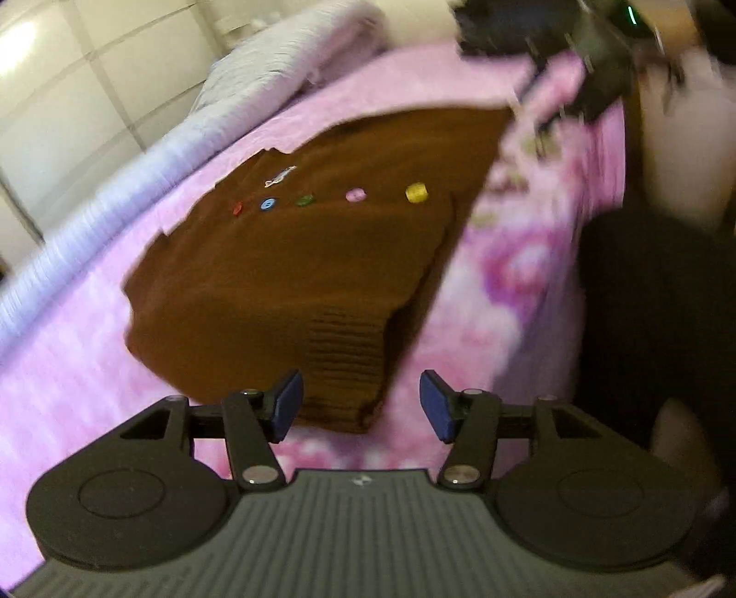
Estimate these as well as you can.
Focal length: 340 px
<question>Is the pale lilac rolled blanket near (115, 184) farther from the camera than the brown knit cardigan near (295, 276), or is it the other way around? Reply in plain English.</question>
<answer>Out of the pale lilac rolled blanket near (115, 184) and the brown knit cardigan near (295, 276), the one further from the camera is the pale lilac rolled blanket.</answer>
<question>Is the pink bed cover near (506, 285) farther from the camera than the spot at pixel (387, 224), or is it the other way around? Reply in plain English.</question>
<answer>Out of the pink bed cover near (506, 285) and the spot at pixel (387, 224), the one further from the camera is the spot at pixel (387, 224).</answer>
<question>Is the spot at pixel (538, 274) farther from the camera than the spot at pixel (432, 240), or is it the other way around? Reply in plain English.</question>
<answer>Out of the spot at pixel (538, 274) and the spot at pixel (432, 240), the one further from the camera is the spot at pixel (432, 240).</answer>
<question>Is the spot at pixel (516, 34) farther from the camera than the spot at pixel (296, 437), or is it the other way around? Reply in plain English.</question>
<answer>Out of the spot at pixel (516, 34) and the spot at pixel (296, 437), the one further from the camera is the spot at pixel (516, 34).</answer>
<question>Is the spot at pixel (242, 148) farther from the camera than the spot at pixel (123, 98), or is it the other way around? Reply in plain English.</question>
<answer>Out of the spot at pixel (242, 148) and the spot at pixel (123, 98), the one further from the camera is the spot at pixel (123, 98).</answer>
